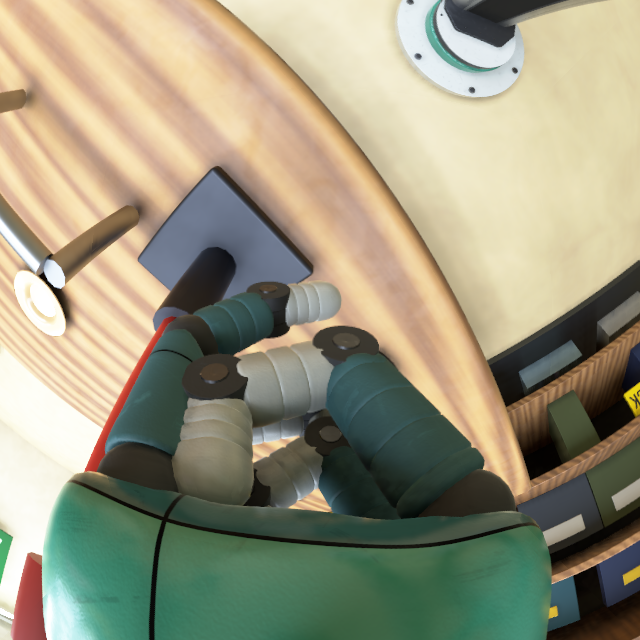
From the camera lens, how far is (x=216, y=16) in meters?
0.123

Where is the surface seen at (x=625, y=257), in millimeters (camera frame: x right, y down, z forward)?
(1787, -366, 1035)

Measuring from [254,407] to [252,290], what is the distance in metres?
0.052

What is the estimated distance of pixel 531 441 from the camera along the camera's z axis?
1.487 metres

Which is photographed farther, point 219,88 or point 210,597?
point 219,88

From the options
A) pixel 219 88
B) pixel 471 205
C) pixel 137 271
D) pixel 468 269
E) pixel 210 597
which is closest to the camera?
pixel 210 597

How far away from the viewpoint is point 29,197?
19.3 centimetres

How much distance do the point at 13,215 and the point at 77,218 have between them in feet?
0.419

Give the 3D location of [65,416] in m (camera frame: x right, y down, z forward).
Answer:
(-2.821, 1.070, 2.294)

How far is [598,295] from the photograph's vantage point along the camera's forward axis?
3.857 feet

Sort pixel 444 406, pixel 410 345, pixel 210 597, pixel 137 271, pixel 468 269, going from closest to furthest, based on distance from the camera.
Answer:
pixel 210 597 < pixel 137 271 < pixel 410 345 < pixel 444 406 < pixel 468 269

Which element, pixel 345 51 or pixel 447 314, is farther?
pixel 345 51

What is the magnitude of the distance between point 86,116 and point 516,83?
126.8 cm

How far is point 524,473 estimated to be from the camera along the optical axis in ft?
2.032

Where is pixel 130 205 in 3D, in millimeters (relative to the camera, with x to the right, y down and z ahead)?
(-171, -103, 215)

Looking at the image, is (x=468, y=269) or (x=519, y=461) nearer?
(x=519, y=461)

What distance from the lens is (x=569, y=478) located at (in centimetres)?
94.9

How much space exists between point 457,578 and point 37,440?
246.64 inches

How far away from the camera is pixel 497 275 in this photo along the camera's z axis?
1188mm

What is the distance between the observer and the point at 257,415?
0.205 feet

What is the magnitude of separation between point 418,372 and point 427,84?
38.63 inches

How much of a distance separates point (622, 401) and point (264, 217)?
255.3cm

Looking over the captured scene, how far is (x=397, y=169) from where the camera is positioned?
94.1 centimetres
